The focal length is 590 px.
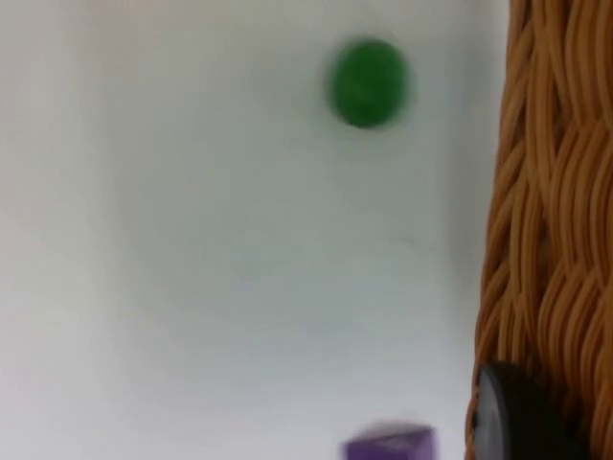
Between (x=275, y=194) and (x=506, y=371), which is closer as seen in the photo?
(x=506, y=371)

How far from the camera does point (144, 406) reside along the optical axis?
0.299 m

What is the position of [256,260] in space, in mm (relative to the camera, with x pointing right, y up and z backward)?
(-29, -10, -312)

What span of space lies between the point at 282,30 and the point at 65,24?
10.6cm

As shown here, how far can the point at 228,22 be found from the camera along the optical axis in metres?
0.303

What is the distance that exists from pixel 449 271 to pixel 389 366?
0.065 metres

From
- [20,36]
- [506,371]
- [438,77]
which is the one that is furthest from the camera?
[438,77]

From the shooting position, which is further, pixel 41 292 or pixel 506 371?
pixel 41 292

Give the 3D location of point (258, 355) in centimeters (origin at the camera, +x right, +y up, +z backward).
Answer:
(-2.8, -6.1, -31.4)

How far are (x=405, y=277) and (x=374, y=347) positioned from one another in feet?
0.143

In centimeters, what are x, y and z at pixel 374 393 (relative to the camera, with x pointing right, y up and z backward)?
(3.6, -8.6, -33.3)

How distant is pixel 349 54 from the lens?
322 mm

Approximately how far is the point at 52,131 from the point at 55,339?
10.0cm

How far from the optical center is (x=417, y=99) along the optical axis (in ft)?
1.095

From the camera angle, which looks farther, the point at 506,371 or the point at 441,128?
the point at 441,128

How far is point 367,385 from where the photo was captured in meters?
0.332

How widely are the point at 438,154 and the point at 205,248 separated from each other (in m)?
0.143

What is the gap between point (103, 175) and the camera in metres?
0.289

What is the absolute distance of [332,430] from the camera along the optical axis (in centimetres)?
32.7

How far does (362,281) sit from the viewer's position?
0.329 metres

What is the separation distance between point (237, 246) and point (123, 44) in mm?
114

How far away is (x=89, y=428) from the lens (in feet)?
0.959

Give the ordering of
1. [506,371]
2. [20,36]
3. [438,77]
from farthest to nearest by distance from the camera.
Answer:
1. [438,77]
2. [20,36]
3. [506,371]
